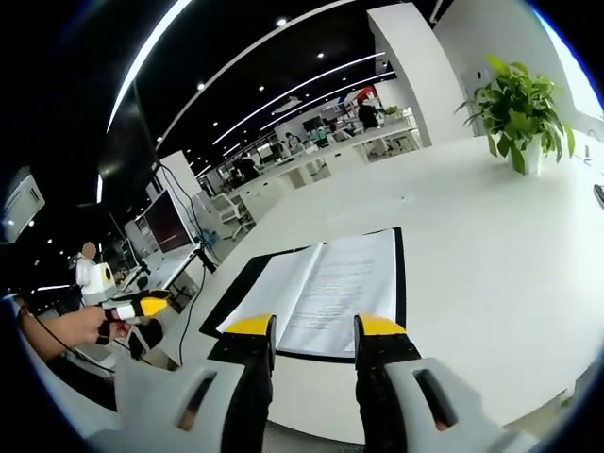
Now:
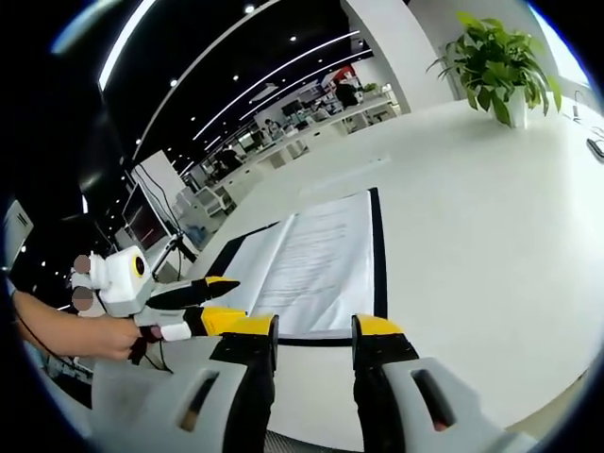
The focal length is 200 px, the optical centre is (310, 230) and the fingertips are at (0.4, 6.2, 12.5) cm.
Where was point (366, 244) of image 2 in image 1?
[391, 281]
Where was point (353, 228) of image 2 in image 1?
[379, 265]
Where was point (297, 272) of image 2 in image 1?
[329, 300]
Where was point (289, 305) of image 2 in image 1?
[323, 328]
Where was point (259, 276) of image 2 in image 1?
[291, 299]
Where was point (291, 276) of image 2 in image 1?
[323, 303]
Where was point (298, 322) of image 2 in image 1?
[332, 343]
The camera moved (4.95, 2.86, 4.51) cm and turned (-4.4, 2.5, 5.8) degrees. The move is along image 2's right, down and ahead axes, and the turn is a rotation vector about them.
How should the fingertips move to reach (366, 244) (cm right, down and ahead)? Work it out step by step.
Same point in image 1: (391, 281)
Lens distortion: too large to triangulate
Depth ≈ 27.3 cm
Right of the camera ≈ 7.9 cm
Down from the camera ≈ 2.0 cm
Offset = (right, down, depth) − fingertips = (7.9, 2.0, 27.3) − (0.4, 6.2, 12.5) = (7.5, -4.2, 14.8) cm
Between the fingers? no
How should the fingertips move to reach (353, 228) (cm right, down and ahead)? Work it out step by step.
Same point in image 1: (379, 265)
Lens distortion: too large to triangulate
Depth ≈ 32.2 cm
Right of the camera ≈ 7.1 cm
Down from the camera ≈ -0.3 cm
Offset = (right, down, depth) − fingertips = (7.1, -0.3, 32.2) − (0.4, 6.2, 12.5) = (6.7, -6.5, 19.7) cm
Between the fingers? no
